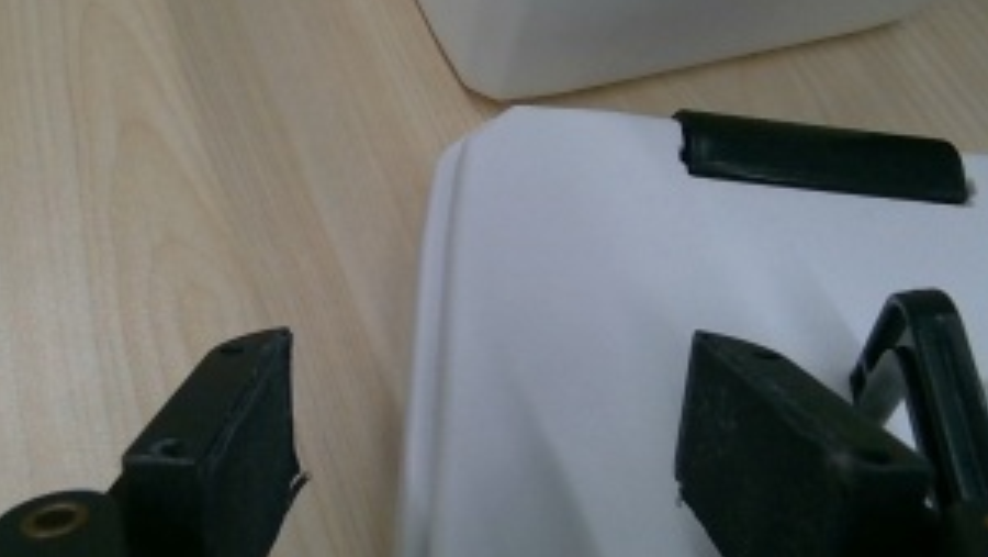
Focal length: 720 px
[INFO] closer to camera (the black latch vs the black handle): the black handle
